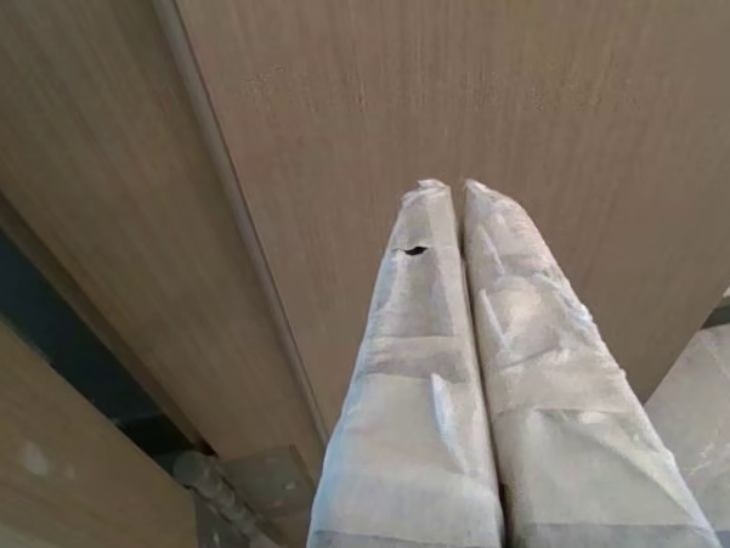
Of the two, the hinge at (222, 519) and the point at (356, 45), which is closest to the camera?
The point at (356, 45) is in front.
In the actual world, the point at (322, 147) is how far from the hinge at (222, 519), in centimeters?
I'd say 39.6 cm.
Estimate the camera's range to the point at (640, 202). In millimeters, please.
The camera is 271 mm from the point at (640, 202).
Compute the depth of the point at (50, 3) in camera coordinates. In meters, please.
0.185 m or so.
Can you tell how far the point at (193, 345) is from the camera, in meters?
Somewhere near 0.356 m.
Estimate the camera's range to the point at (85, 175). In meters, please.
0.242 m.
